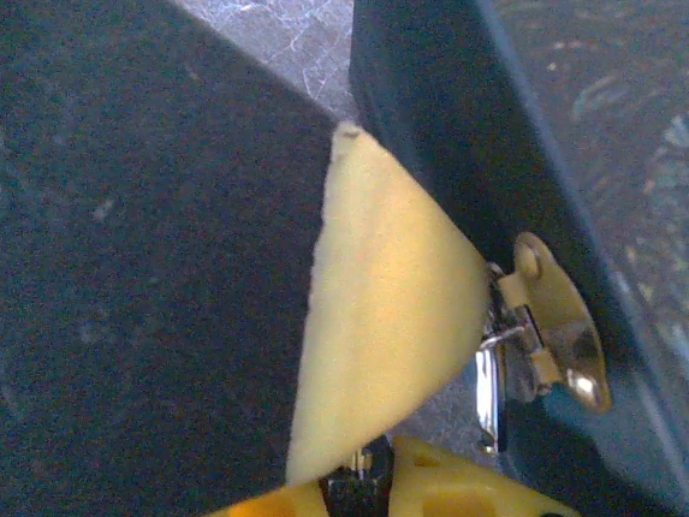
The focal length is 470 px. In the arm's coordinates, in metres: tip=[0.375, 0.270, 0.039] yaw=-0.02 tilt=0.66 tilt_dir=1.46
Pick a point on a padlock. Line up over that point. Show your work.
Padlock: pixel (360, 487)
Spot straight below the gripper: (363, 461)
Error right in the picture ≈ -0.002 m
Error up in the picture ≈ 0.000 m
Picture right, in the arm's axes = (cos(yaw), sin(yaw)) = (cos(-0.02), sin(-0.02)) = (1.000, -0.020)
Picture up, in the arm's axes = (-sin(yaw), cos(yaw)) = (0.020, 1.000)
Move = error right · picture right + error up · picture up = -0.002 · (1.000, -0.020) + 0.000 · (0.020, 1.000) = (-0.002, 0.000) m
Target = tip + move = (0.375, 0.270) + (-0.002, 0.000) = (0.373, 0.270) m
Distance to move = √((-0.002)² + 0.000²) = 0.002 m
Lined up already (within 0.02 m)? 0.002 < 0.02, so yes
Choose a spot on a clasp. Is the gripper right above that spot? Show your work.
Clasp: pixel (556, 343)
Spot straight below the gripper: (363, 461)
Error right in the picture ≈ 0.023 m
Error up in the picture ≈ 0.020 m
Picture right, in the arm's axes = (cos(yaw), sin(yaw)) = (cos(-0.02), sin(-0.02)) = (1.000, -0.020)
Picture up, in the arm's axes = (-sin(yaw), cos(yaw)) = (0.020, 1.000)
Move = error right · picture right + error up · picture up = 0.023 · (1.000, -0.020) + 0.020 · (0.020, 1.000) = (0.023, 0.020) m
Target = tip + move = (0.375, 0.270) + (0.023, 0.020) = (0.398, 0.290) m
Distance to move = √(0.023² + 0.020²) = 0.030 m
Lined up (within 0.02 m)? 0.030 ≥ 0.02, so no
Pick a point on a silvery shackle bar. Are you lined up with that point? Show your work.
Silvery shackle bar: pixel (489, 403)
Spot straight below the gripper: (363, 461)
Error right in the picture ≈ 0.021 m
Error up in the picture ≈ 0.012 m
Picture right, in the arm's axes = (cos(yaw), sin(yaw)) = (cos(-0.02), sin(-0.02)) = (1.000, -0.020)
Picture up, in the arm's axes = (-sin(yaw), cos(yaw)) = (0.020, 1.000)
Move = error right · picture right + error up · picture up = 0.021 · (1.000, -0.020) + 0.012 · (0.020, 1.000) = (0.021, 0.012) m
Target = tip + move = (0.375, 0.270) + (0.021, 0.012) = (0.396, 0.282) m
Distance to move = √(0.021² + 0.012²) = 0.024 m
Lined up (within 0.02 m)? 0.024 ≥ 0.02, so no
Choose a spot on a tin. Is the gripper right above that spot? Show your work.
Tin: pixel (646, 180)
Spot straight below the gripper: (363, 461)
Error right in the picture ≈ 0.024 m
Error up in the picture ≈ 0.035 m
Picture right, in the arm's axes = (cos(yaw), sin(yaw)) = (cos(-0.02), sin(-0.02)) = (1.000, -0.020)
Picture up, in the arm's axes = (-sin(yaw), cos(yaw)) = (0.020, 1.000)
Move = error right · picture right + error up · picture up = 0.024 · (1.000, -0.020) + 0.035 · (0.020, 1.000) = (0.025, 0.035) m
Target = tip + move = (0.375, 0.270) + (0.025, 0.035) = (0.400, 0.305) m
Distance to move = √(0.025² + 0.035²) = 0.043 m
Lined up (within 0.02 m)? 0.043 ≥ 0.02, so no
